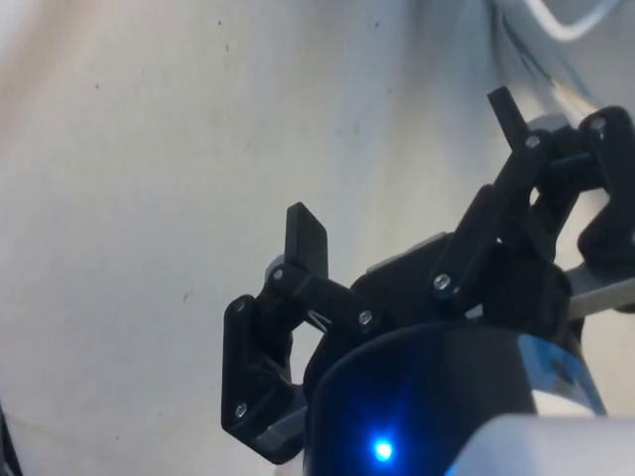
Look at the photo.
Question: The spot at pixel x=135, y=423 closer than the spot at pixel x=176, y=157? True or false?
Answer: False.

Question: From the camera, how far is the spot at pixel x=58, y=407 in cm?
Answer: 68.8 centimeters or so.

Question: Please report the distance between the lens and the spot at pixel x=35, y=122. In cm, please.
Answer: Roughly 53.2 centimeters.

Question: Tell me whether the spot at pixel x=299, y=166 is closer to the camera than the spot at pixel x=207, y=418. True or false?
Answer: True.

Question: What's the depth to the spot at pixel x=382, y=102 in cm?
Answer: It's roughly 53.0 centimeters from the lens.

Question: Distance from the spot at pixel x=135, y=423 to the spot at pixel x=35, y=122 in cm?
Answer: Around 36.0 centimeters, point to point.

